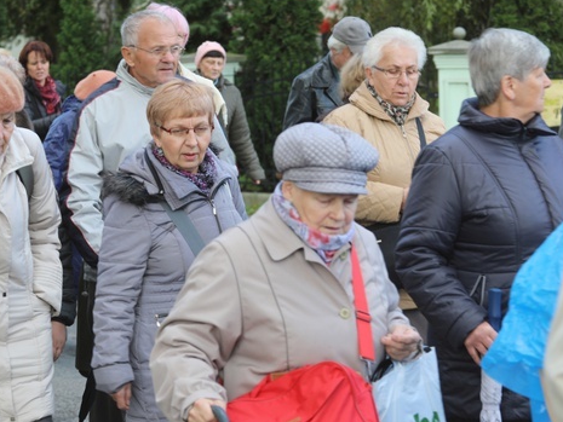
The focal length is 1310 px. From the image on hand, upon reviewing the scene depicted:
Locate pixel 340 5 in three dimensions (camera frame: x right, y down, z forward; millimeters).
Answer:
(820, -2850, 18198)

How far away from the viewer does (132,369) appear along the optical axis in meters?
4.64

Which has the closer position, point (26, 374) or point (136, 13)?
point (26, 374)

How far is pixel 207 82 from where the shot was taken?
6.20 metres

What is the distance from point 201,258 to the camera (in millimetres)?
3529

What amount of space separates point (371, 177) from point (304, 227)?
7.43 feet

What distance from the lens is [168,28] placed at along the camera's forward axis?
5.67 meters

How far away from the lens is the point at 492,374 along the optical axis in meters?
3.02

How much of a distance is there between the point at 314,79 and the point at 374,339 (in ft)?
16.8

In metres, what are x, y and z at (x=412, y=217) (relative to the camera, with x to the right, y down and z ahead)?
(0.45, 0.02, 4.59)

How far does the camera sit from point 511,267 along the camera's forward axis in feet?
14.6

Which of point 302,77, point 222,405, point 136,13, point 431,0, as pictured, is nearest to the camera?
point 222,405

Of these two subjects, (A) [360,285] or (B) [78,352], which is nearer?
(A) [360,285]

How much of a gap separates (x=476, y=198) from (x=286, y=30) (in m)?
12.2

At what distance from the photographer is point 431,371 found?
11.8 ft

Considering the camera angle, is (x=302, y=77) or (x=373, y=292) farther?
(x=302, y=77)

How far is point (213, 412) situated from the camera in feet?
10.7

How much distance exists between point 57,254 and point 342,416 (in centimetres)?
207

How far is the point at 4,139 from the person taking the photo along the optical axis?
4.67 meters

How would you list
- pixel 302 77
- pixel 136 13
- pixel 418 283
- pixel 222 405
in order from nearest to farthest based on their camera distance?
pixel 222 405 < pixel 418 283 < pixel 136 13 < pixel 302 77

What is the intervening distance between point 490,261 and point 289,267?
46.9 inches

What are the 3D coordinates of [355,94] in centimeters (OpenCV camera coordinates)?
(33, -52, 585)

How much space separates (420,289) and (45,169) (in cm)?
153
